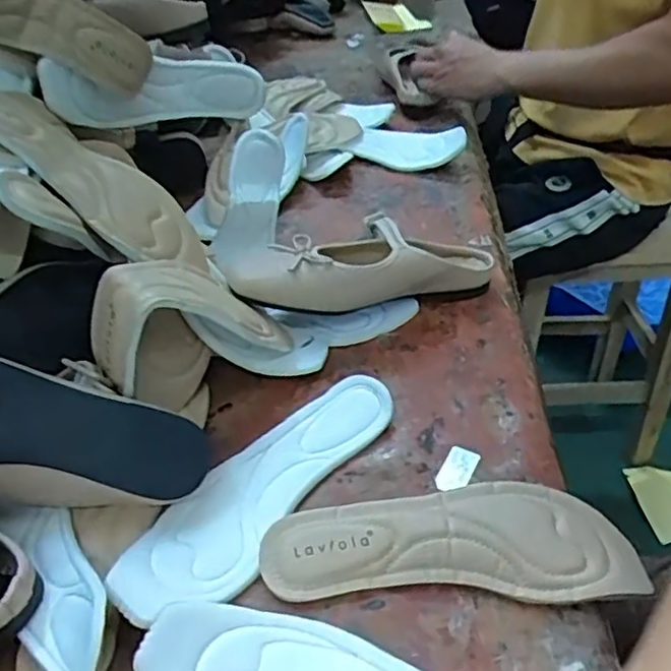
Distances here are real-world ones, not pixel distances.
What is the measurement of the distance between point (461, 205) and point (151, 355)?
421 millimetres

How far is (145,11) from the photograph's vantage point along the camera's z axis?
70.8cm

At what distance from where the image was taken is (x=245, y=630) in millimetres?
358

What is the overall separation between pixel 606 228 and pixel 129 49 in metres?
0.664

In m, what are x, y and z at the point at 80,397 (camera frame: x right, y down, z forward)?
(-0.161, 0.039, 0.412)

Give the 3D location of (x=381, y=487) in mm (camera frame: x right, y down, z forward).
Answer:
(31, 103, 442)

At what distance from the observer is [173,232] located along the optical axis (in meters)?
0.507

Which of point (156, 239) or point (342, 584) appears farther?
point (156, 239)

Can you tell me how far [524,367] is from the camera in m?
0.530

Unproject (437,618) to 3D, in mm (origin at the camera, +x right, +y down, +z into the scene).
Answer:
(58, 161, 369)

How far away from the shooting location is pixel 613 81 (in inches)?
28.76

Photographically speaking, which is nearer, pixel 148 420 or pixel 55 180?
pixel 148 420

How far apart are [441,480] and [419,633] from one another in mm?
108

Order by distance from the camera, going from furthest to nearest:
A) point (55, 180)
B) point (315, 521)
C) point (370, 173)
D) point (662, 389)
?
1. point (662, 389)
2. point (370, 173)
3. point (55, 180)
4. point (315, 521)

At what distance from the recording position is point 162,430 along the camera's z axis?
1.377 ft

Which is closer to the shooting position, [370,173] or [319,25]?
[370,173]

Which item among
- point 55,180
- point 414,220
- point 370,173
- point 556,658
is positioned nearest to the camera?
point 556,658

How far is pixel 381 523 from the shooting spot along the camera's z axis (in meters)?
0.399

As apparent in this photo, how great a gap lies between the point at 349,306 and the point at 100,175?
21.9 cm

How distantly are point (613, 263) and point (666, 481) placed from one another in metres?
0.475

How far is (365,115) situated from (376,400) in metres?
0.544

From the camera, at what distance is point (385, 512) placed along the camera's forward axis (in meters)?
0.406

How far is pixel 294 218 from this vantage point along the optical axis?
2.372ft
